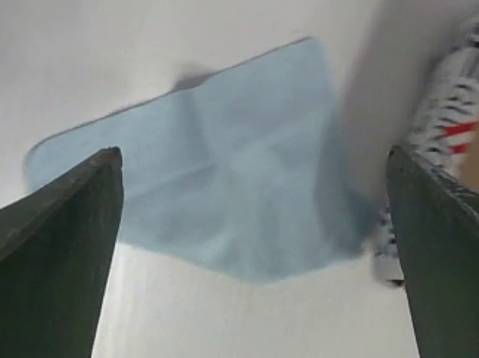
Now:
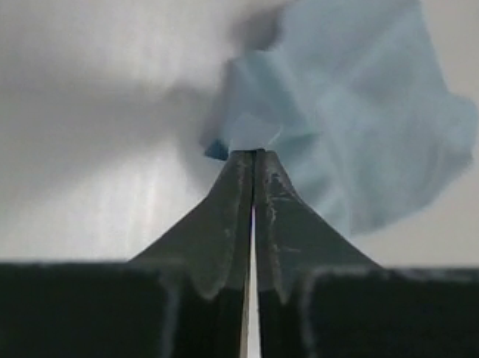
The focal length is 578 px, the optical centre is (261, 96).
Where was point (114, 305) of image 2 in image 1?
on the gripper
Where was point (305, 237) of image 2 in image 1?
on the gripper
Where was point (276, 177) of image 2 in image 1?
on the gripper
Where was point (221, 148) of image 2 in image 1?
moved
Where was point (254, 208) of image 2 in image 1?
on the gripper
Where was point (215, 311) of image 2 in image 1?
on the gripper
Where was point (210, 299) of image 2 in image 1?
on the gripper
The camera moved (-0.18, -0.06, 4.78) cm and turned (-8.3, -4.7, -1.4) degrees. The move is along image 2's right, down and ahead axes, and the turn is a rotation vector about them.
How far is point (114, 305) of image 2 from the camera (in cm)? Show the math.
Match in image 1: it moves with the camera, so can't triangulate
Depth ≈ 3.3 cm
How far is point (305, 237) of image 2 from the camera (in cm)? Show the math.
Match in image 1: it moves with the camera, so can't triangulate
Depth ≈ 9.0 cm
